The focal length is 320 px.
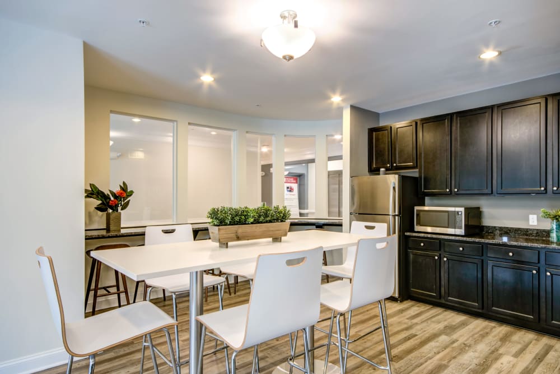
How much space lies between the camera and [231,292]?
418 centimetres

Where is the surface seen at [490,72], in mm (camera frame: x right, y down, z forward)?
(2150, -1168, 3270)

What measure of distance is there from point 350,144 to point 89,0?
3248 millimetres

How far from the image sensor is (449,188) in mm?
3797

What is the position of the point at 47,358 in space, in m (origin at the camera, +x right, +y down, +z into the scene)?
(-1.71, 1.26, 2.35)

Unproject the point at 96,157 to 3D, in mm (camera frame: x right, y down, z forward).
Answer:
(-2136, -338, 3713)

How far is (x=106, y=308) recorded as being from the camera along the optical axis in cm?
360

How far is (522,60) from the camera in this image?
117 inches

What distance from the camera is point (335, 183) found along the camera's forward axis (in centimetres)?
548

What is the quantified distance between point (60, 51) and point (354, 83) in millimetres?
2764

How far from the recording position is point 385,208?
388 centimetres

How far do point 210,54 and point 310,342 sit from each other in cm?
245

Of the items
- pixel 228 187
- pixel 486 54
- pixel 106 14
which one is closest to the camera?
pixel 106 14

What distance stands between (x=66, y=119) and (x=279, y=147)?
3.29 meters

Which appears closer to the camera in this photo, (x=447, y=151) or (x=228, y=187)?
(x=447, y=151)

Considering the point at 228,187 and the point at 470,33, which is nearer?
the point at 470,33

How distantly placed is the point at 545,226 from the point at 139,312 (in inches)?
152

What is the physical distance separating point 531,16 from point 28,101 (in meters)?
3.66

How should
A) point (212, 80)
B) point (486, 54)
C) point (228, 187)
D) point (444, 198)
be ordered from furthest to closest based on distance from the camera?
point (228, 187), point (444, 198), point (212, 80), point (486, 54)

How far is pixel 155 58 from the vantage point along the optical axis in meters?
2.92

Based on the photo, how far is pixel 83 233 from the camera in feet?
8.48

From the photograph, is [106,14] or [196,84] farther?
[196,84]

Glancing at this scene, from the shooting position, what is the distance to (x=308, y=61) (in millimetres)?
2961
